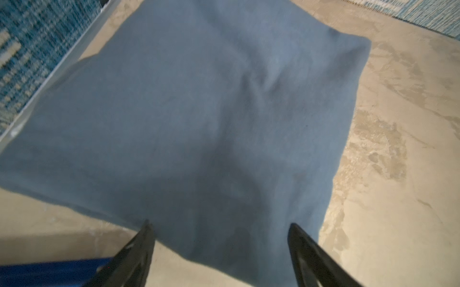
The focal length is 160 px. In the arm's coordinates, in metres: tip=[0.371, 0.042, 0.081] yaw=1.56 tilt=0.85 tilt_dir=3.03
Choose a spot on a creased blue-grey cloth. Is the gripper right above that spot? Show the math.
Creased blue-grey cloth: pixel (226, 115)
Where the gripper would land: (211, 221)
Error right in the picture ≈ 0.005 m
Error up in the picture ≈ 0.075 m
Picture right, in the arm's axes = (cos(yaw), sin(yaw)) = (cos(1.56), sin(1.56)) = (0.011, 1.000)
Picture up, in the arm's axes = (-sin(yaw), cos(yaw)) = (-1.000, 0.011)
Move = error right × picture right + error up × picture up = 0.005 × (0.011, 1.000) + 0.075 × (-1.000, 0.011) = (-0.075, 0.006) m
New position = tip + move = (0.371, 0.042) + (-0.075, 0.006) = (0.296, 0.048) m
Length of the move = √((-0.075)² + 0.006²) = 0.075 m
Lined up (within 0.02 m)? 0.075 ≥ 0.02, so no
